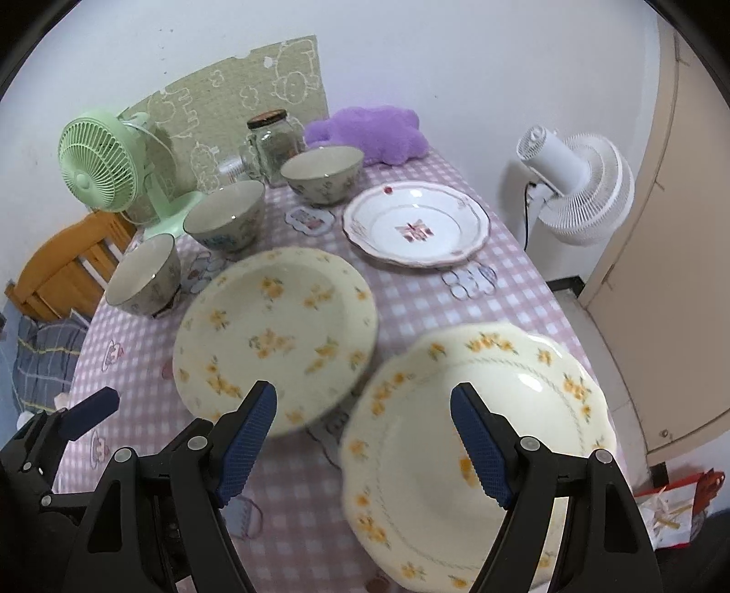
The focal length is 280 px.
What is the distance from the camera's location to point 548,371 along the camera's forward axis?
193 millimetres

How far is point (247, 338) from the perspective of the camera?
26.8 centimetres

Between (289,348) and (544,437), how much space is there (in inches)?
9.37

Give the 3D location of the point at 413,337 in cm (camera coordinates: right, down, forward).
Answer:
(4.7, 2.3, 25.4)

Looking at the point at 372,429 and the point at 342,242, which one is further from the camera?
the point at 342,242

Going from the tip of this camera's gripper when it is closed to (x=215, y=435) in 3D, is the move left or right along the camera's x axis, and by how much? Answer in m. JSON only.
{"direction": "left", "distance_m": 0.047}

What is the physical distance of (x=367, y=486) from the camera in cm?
16.2

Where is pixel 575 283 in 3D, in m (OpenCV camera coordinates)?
(1.026, -0.139, 1.070)

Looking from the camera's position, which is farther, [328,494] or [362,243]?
[362,243]

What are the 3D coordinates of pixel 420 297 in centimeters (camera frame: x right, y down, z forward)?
(5.9, -1.5, 28.2)

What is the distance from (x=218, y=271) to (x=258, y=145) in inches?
9.32

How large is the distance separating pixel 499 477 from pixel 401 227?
0.320 metres

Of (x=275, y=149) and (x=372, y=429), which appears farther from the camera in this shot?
(x=275, y=149)

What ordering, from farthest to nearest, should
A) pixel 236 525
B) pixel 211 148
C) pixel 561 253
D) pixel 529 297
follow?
pixel 561 253
pixel 211 148
pixel 529 297
pixel 236 525

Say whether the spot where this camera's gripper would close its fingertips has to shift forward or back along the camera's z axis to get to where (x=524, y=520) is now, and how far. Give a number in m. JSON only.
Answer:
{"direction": "back", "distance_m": 0.086}

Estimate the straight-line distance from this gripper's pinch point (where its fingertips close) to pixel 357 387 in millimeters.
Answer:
106

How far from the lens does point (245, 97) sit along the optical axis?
39.2 centimetres

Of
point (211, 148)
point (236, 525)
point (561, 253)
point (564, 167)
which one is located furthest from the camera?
point (561, 253)

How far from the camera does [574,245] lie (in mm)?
484

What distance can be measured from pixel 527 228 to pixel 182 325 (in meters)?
0.685

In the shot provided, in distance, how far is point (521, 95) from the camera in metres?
0.431

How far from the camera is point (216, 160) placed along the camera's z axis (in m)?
0.484

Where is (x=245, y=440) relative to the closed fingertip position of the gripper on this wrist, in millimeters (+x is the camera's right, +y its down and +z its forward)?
(-39, 5, -50)

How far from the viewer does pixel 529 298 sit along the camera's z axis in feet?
0.869

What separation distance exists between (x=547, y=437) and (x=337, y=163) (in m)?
0.443

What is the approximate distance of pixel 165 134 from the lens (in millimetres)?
394

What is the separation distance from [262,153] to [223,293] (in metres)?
0.289
